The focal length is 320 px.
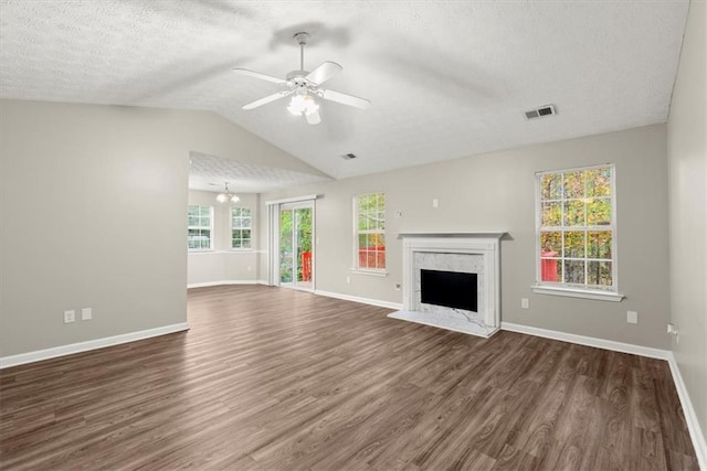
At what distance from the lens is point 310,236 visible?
757 centimetres

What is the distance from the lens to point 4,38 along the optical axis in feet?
7.63

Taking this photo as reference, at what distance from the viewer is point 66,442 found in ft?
6.51

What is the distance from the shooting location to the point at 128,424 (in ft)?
7.14

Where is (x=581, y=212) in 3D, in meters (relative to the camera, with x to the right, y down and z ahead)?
(2.77, -0.28, 3.93)

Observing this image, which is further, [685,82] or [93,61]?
[93,61]

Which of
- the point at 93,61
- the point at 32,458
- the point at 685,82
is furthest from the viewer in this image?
the point at 93,61

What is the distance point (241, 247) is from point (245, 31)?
264 inches

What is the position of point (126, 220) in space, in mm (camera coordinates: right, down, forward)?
(-2726, -186, 3883)

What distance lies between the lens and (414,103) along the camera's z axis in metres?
3.74

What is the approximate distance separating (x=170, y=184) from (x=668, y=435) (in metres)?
5.27

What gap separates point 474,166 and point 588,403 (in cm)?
322

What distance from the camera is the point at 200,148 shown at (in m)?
4.49

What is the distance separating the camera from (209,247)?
330 inches

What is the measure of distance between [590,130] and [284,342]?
14.1 ft

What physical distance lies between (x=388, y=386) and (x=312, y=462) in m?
1.06

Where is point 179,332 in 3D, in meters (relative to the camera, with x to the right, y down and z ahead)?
(-2.29, 1.28, 4.25)

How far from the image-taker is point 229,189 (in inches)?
306

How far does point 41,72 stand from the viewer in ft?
9.24

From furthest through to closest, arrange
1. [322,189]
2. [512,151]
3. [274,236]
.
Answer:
[274,236]
[322,189]
[512,151]

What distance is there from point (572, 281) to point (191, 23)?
4778mm

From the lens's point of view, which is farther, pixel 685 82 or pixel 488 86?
pixel 488 86

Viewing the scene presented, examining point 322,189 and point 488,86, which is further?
point 322,189
